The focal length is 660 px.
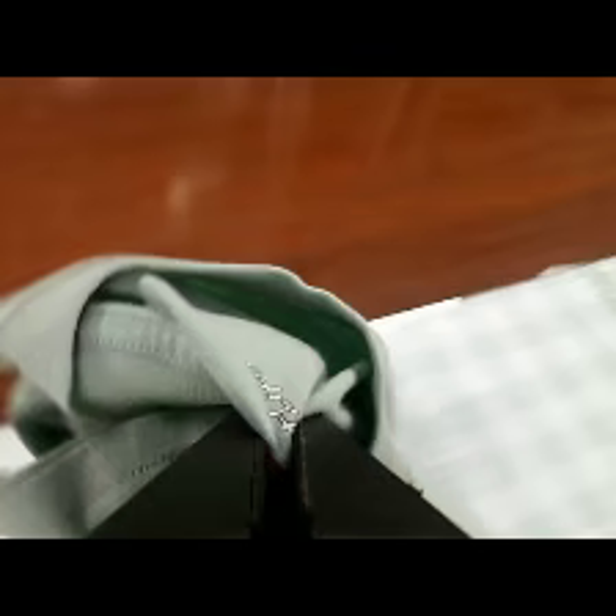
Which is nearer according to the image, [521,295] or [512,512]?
[512,512]

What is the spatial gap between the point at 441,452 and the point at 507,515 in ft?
0.323

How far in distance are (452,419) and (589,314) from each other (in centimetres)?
30.2

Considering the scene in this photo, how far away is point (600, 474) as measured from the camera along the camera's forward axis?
790mm

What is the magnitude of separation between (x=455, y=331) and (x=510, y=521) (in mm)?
261

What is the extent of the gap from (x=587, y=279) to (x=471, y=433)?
1.176ft

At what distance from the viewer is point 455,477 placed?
2.492 ft

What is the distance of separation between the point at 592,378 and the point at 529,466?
0.589 feet

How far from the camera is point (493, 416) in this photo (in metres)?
0.818

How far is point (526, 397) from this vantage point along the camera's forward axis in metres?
0.843

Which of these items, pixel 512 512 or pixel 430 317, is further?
pixel 430 317

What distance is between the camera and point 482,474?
767mm

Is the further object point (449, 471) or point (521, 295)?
point (521, 295)

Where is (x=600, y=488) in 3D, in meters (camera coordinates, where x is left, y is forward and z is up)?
(-0.370, 0.779, -0.200)

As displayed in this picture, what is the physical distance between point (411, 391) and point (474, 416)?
8.3 centimetres

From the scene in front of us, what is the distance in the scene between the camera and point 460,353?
87.0cm

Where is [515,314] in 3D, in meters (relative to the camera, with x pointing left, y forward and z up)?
(-0.321, 0.926, 0.005)

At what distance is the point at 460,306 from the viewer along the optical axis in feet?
3.018

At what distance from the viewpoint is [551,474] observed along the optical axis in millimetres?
781

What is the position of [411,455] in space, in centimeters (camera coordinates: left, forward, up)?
(-14.4, 76.9, -15.9)

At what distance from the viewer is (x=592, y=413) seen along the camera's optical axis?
84.3cm
